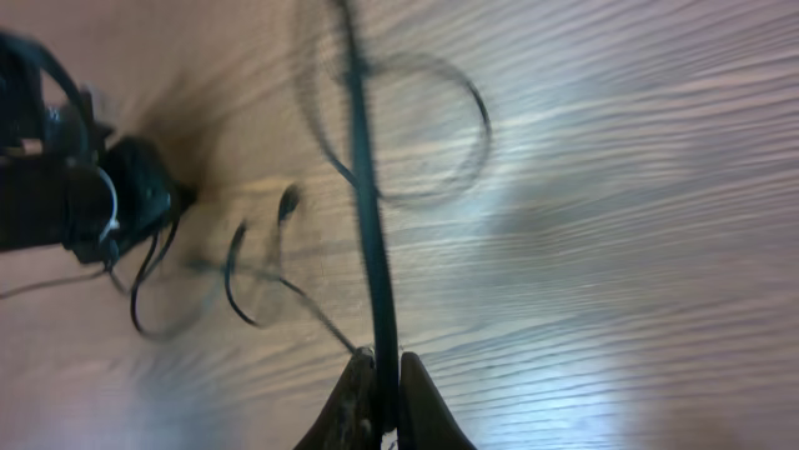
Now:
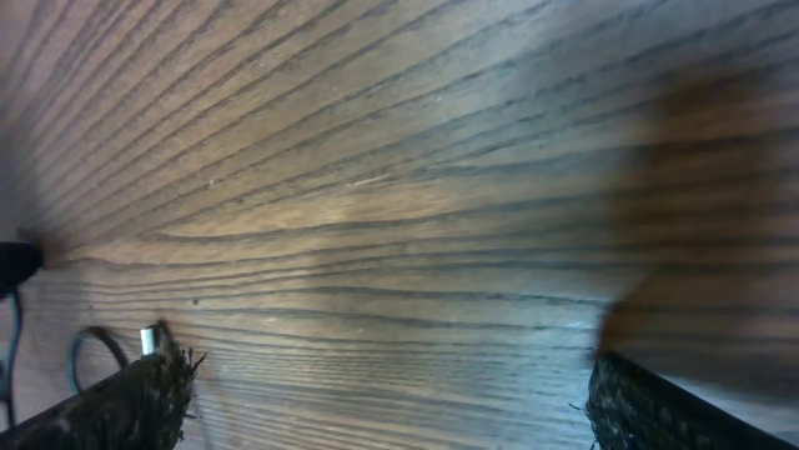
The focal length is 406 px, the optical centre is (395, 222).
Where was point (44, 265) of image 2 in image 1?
[196, 201]
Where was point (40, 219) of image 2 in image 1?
[204, 172]
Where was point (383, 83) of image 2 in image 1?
[419, 111]
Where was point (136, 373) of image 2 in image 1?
on the gripper
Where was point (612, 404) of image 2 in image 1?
on the gripper
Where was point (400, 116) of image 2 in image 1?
[424, 121]
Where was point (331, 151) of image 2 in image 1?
[397, 132]
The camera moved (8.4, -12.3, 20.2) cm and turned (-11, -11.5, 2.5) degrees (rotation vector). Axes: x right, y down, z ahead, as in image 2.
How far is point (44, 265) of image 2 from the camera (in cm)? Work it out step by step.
Match in image 1: (196, 201)
Lens distortion: small
Corrected for the turn = (196, 201) rotated by (11, 11.5, -2.5) degrees = (283, 132)
Disparity in x = 283 - 44 = 239 px
Pixels from centre = 283 - 395 = -112 px
Depth = (focal length * move right - pixels from centre * move ahead) / disparity = (406 * 8.4 - (-112) * 20.2) / 239 = (3410.4 - (-2262.4)) / 239 = 5672.8 / 239 = 23.7 cm
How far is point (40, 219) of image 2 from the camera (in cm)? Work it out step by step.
Match in image 1: (204, 172)
Lens distortion: small
Corrected for the turn = (204, 172) rotated by (11, 11.5, -2.5) degrees = (287, 103)
Disparity in x = 287 - 40 = 247 px
Pixels from centre = 287 - 395 = -108 px
Depth = (focal length * move right - pixels from centre * move ahead) / disparity = (406 * 8.4 - (-108) * 20.2) / 247 = (3410.4 - (-2181.6)) / 247 = 5592 / 247 = 22.6 cm
